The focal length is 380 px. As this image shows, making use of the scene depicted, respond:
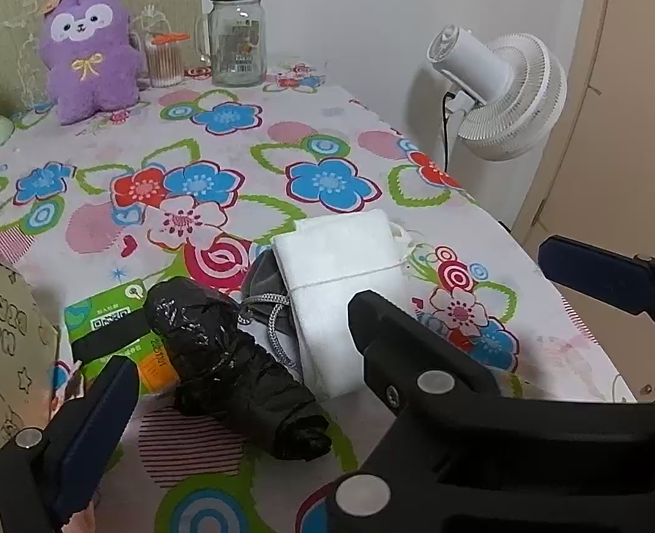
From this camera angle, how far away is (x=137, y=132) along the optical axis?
0.37 metres

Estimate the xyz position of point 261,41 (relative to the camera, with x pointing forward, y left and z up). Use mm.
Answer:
(452, 80, 308)

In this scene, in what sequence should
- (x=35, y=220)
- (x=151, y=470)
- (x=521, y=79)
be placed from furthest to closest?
(x=521, y=79) > (x=35, y=220) > (x=151, y=470)

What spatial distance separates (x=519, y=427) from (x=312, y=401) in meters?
0.13

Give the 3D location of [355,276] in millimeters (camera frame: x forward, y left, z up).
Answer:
(186, -14, -5)

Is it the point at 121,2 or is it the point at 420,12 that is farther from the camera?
the point at 420,12

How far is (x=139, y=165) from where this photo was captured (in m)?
0.33

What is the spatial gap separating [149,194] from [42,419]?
20.9 centimetres

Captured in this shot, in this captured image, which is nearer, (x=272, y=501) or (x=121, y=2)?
(x=272, y=501)

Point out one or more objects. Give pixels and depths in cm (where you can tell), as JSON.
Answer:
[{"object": "grey drawstring pouch", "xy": [268, 297], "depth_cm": 19.0}, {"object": "green packet", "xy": [107, 315], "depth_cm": 17.8}, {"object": "black plastic-wrapped roll", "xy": [231, 365], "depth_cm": 16.3}, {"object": "glass jar", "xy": [238, 39]}, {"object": "flowered tablecloth", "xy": [212, 198], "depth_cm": 29.5}, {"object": "purple plush toy", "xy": [91, 52], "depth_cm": 36.0}]

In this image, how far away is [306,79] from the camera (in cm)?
51.2

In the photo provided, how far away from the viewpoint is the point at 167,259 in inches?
9.62

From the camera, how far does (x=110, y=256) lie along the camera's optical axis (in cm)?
24.0

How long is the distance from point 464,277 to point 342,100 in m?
0.31

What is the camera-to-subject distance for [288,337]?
8.37 inches

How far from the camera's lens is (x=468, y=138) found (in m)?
0.68

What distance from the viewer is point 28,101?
0.44m

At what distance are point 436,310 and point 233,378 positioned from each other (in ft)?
0.46
